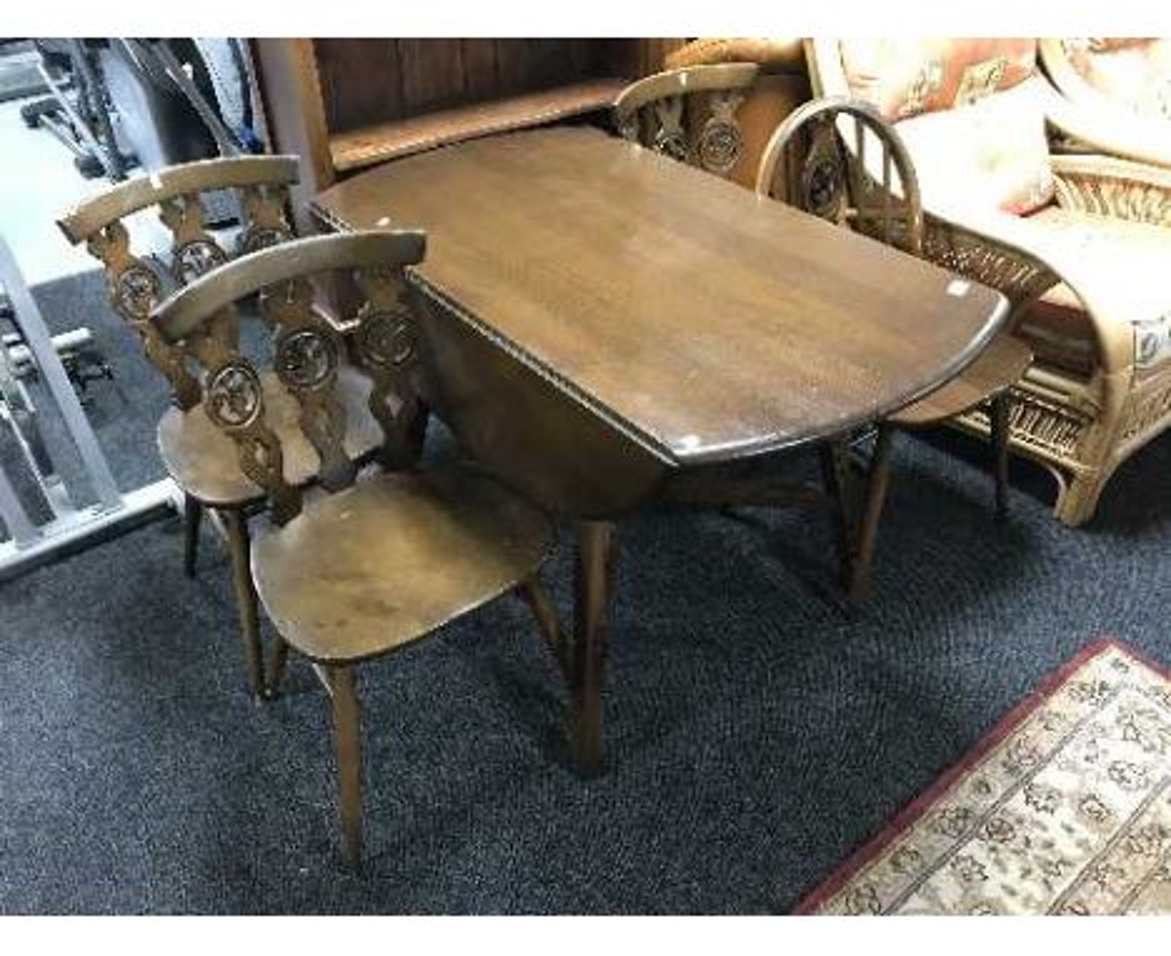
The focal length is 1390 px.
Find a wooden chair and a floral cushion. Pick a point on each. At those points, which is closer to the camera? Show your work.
Wooden chair: pixel (349, 519), depth ≈ 199.6 cm
Floral cushion: pixel (962, 116), depth ≈ 275.9 cm
Depths: 199.6 < 275.9
Closer: wooden chair
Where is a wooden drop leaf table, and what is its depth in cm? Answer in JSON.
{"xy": [644, 329], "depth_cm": 187.4}
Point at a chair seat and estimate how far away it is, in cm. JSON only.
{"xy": [394, 559], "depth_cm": 192.7}
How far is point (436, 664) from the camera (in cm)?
231.1
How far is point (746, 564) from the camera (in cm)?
251.1
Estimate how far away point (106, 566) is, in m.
2.550
